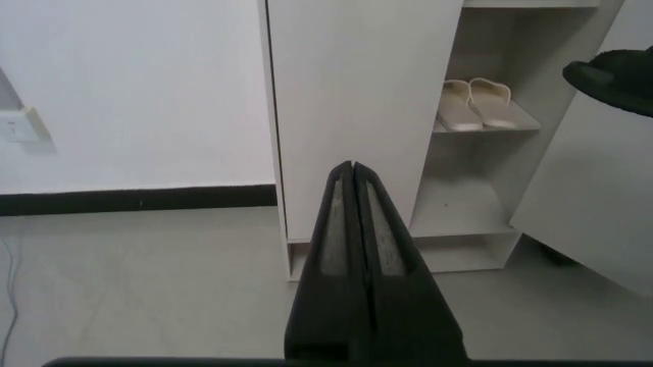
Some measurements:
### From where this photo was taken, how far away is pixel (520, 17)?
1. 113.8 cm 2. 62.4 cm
2

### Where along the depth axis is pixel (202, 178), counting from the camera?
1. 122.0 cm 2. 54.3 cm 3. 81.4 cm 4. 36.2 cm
3

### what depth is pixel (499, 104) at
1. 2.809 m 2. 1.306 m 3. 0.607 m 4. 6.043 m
3

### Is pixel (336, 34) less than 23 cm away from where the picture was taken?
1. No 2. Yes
1

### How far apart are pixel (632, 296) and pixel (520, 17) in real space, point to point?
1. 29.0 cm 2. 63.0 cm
2

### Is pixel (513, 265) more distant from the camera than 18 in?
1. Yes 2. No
1

